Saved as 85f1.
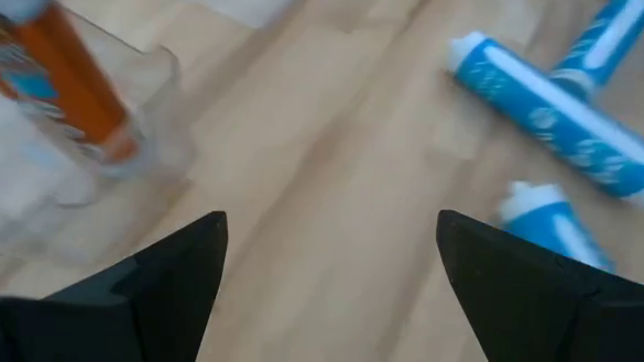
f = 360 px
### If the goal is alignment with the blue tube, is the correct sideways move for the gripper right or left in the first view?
Right

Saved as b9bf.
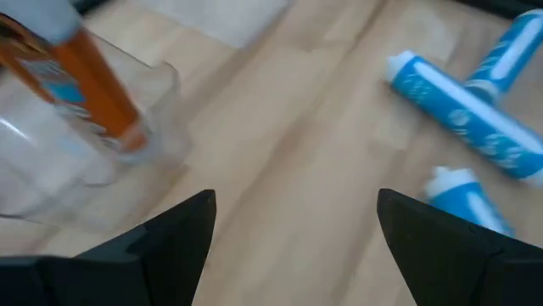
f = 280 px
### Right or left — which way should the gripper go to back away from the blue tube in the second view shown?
Left

